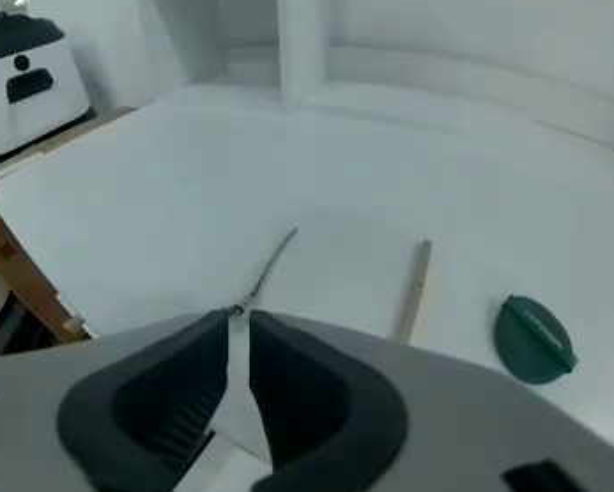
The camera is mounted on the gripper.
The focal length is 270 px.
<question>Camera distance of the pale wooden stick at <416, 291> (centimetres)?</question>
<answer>~17.3 cm.</answer>
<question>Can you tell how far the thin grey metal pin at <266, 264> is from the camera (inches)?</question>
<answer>~7.0 in.</answer>
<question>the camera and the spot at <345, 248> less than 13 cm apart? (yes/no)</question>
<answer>No.</answer>
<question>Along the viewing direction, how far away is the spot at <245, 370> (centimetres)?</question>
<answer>~13.2 cm.</answer>
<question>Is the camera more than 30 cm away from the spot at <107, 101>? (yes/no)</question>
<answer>Yes.</answer>
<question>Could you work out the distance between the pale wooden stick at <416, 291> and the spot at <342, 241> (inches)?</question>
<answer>~2.3 in.</answer>
